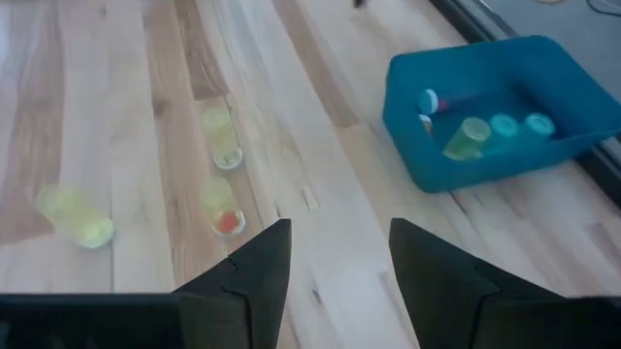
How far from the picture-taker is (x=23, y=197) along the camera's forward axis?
0.274 m

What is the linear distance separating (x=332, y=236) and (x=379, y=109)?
0.517 feet

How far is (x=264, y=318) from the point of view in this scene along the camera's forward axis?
0.232 feet

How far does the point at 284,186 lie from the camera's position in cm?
29.2

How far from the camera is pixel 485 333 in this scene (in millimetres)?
57

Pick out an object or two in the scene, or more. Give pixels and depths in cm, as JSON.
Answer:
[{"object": "standing bottles", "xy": [225, 213], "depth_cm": 26.9}]

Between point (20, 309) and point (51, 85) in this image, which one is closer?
point (20, 309)

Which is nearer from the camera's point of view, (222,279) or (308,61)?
(222,279)

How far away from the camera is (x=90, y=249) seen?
25.4 cm

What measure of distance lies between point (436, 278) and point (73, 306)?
0.070 meters

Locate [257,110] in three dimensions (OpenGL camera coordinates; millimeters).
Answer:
(-57, 71, -337)

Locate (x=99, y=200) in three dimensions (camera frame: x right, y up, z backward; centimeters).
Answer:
(-18.7, -2.1, -27.6)

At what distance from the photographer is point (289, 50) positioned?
1.275ft

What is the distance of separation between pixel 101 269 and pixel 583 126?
450mm

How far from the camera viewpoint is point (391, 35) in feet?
1.361

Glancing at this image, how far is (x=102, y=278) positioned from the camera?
0.797 ft

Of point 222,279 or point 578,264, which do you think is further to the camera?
point 578,264

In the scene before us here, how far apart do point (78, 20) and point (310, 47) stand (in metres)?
0.300
